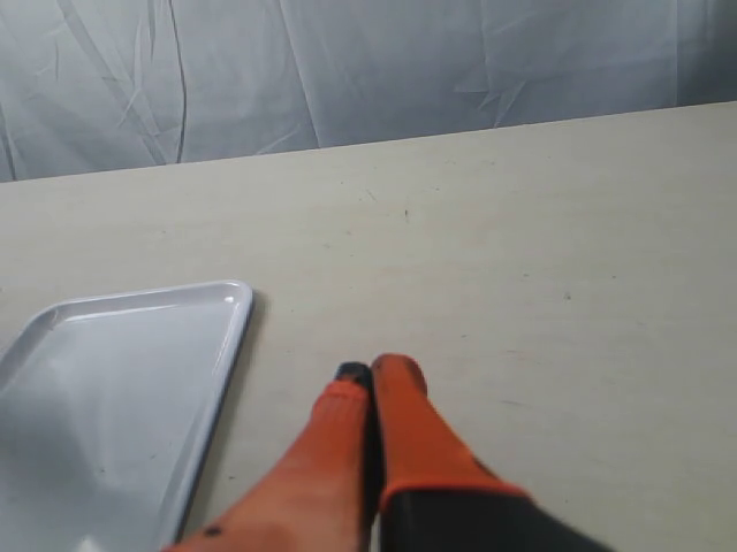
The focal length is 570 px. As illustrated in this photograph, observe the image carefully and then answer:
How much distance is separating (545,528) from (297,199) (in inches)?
20.26

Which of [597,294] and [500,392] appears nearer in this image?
[500,392]

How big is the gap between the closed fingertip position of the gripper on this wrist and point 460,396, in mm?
220

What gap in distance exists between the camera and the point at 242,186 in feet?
2.01

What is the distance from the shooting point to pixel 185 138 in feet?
2.67

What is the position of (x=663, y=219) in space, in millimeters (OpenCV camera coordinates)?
(221, -26, 426)

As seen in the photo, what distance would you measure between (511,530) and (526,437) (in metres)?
0.26

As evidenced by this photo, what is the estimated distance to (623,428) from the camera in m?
0.30

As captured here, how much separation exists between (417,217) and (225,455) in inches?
9.96

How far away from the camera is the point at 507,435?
11.97 inches

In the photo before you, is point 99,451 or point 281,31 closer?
point 99,451

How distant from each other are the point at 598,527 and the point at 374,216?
308 millimetres

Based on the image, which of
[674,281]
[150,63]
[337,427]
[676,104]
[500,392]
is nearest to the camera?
[337,427]

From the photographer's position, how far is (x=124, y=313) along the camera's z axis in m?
0.45

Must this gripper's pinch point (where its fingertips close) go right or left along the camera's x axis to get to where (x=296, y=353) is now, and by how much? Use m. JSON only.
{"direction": "left", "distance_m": 0.049}

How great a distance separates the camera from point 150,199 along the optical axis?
630 mm

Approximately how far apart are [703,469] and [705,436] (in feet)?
0.06

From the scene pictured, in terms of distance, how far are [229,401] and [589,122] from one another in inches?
17.47

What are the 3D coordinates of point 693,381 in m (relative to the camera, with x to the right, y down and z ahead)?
(0.177, 0.069, 0.311)

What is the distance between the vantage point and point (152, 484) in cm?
31.9

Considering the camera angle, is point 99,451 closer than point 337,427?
No

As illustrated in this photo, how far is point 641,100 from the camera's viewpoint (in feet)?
2.13

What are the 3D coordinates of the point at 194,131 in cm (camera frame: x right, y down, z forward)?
(-24.4, -17.2, 80.3)

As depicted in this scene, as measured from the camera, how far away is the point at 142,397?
374 millimetres

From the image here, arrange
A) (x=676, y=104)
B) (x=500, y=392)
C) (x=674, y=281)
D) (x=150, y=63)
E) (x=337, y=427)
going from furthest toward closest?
(x=150, y=63)
(x=676, y=104)
(x=674, y=281)
(x=500, y=392)
(x=337, y=427)

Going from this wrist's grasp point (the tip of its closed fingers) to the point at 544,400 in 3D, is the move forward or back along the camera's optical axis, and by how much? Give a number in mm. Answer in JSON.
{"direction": "forward", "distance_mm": 196}

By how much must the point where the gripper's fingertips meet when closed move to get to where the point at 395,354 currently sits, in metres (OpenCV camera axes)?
(0.017, 0.031, 0.242)
